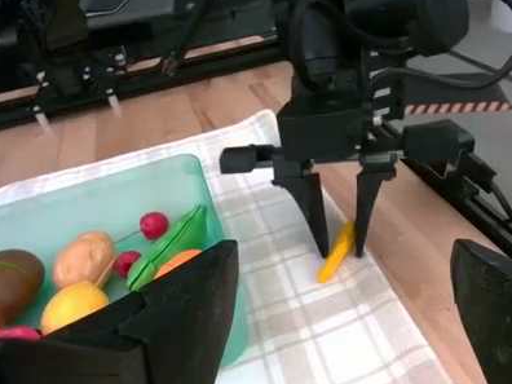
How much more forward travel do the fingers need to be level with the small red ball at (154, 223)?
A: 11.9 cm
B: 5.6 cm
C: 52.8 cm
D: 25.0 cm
D: 25.0 cm
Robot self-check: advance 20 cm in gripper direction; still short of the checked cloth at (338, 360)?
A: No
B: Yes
A: No
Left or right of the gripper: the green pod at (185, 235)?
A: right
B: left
B: left
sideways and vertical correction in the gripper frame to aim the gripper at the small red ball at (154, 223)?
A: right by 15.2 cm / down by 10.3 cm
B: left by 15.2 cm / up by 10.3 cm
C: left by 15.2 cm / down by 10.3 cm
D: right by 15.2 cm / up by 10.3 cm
C: left by 15.2 cm / down by 10.3 cm
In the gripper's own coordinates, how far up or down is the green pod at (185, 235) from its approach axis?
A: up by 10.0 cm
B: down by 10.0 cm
B: down by 10.0 cm
